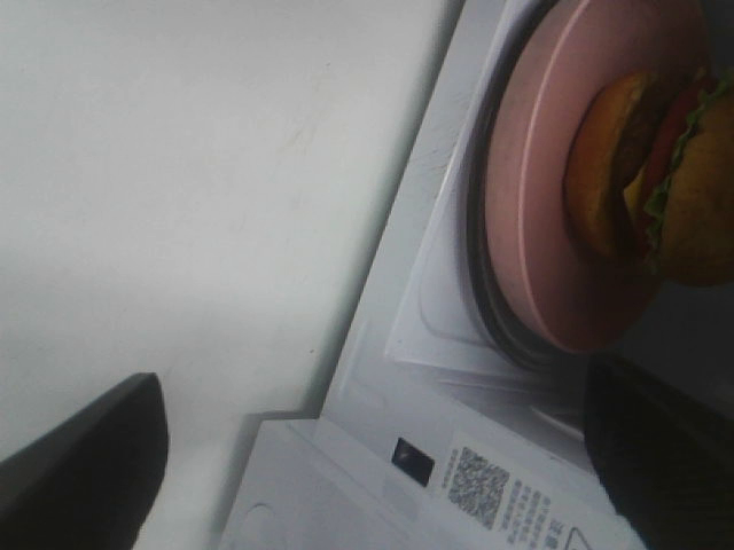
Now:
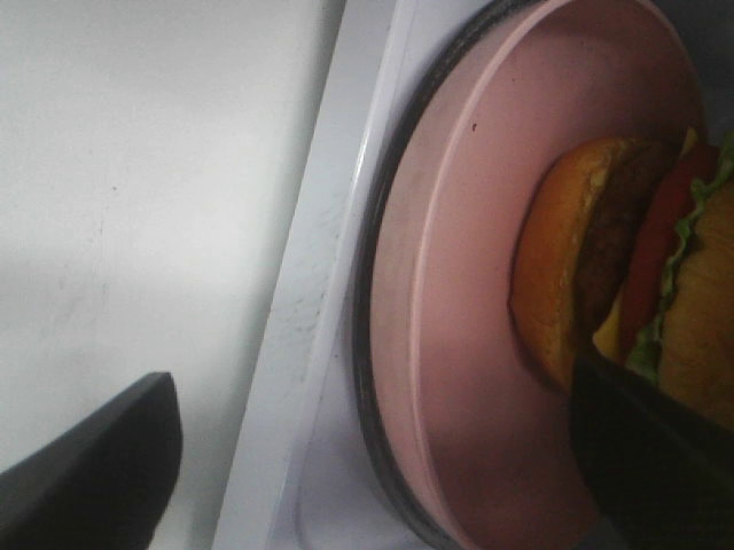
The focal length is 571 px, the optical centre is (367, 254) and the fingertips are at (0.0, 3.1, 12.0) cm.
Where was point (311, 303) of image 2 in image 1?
[443, 152]
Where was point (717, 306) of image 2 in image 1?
[707, 165]
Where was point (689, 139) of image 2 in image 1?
[699, 73]
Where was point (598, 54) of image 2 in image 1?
[641, 14]
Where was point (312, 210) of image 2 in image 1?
[447, 93]
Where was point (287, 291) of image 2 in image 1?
[424, 145]
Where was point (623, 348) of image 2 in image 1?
[642, 200]
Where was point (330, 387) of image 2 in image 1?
[450, 210]
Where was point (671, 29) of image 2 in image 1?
[695, 0]
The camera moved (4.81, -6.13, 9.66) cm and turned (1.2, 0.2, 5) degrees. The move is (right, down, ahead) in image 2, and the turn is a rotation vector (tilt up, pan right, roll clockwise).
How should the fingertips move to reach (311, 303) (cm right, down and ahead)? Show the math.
Same point in image 1: (443, 152)
Lens distortion: small
With the camera's turn undone = (443, 152) rotated by (-1.2, -0.2, -5) degrees = (432, 158)
Parallax in y = 158 − 303 = -145 px
Pixels from centre = 158 − 254 = -96 px
Depth = (focal length × move down − pixels from centre × move ahead) / parallax = (571 × (-6.13) − (-96) × 9.66) / (-145) = (-3500.23 − (-927.36)) / (-145) = -2572.87 / (-145) = 17.7 cm
Right of the camera = (x − centre x) × depth / focal length = (311 − 367) × 17.7 / 571 = -1.7 cm
Down from the camera = (y − centre y) × depth / focal length = (303 − 254) × 17.7 / 571 = 1.5 cm
Offset = (right, down, depth) − fingertips = (-1.7, 1.5, 17.7) − (0.0, 3.1, 12.0) = (-1.7, -1.6, 5.7) cm
Would closing now pinch that exact spot? no
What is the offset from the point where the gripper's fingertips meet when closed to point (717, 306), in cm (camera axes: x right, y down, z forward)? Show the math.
Same point in image 1: (707, 165)
Lens distortion: small
With the camera's turn undone = (707, 165) rotated by (-1.2, -0.2, -5) degrees = (695, 148)
Parallax in y = 148 − 306 = -158 px
Pixels from centre = 148 − 254 = -106 px
Depth = (focal length × move down − pixels from centre × move ahead) / parallax = (571 × (-6.13) − (-106) × 9.66) / (-158) = (-3500.23 − (-1023.96)) / (-158) = -2476.27 / (-158) = 15.7 cm
Right of the camera = (x − centre x) × depth / focal length = (717 − 367) × 15.7 / 571 = 9.6 cm
Down from the camera = (y − centre y) × depth / focal length = (306 − 254) × 15.7 / 571 = 1.4 cm
Offset = (right, down, depth) − fingertips = (9.6, 1.4, 15.7) − (0.0, 3.1, 12.0) = (9.6, -1.7, 3.7) cm
Would closing now pinch that exact spot? no
